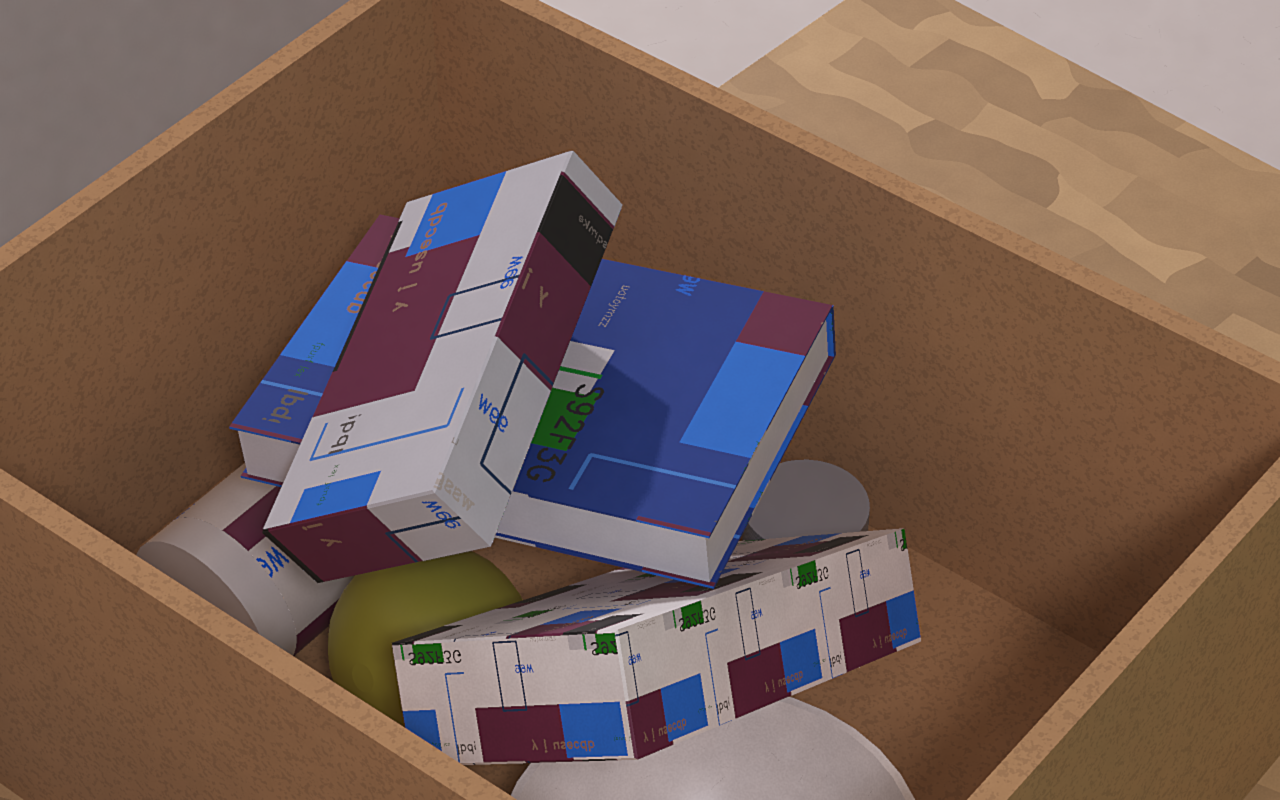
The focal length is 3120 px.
**Question:** Range to the box at [445, 372]?
**Answer:** 99.9 centimetres

**Question:** Let me check the distance from the box at [445, 372] to pixel [629, 596].
**Answer:** 9.6 centimetres

**Question:** I need the actual distance from pixel [216, 234] to pixel [125, 584], not the on-screen one.
**Answer:** 22.1 centimetres

**Question:** Distance of pixel [578, 715] from the lens?
**Answer:** 95.6 centimetres

**Question:** what's the real distance pixel [390, 315] to pixel [145, 501]
**Answer:** 18.2 centimetres

**Question:** Pixel [125, 584] is how far from the camera?
**Answer:** 95.2 centimetres

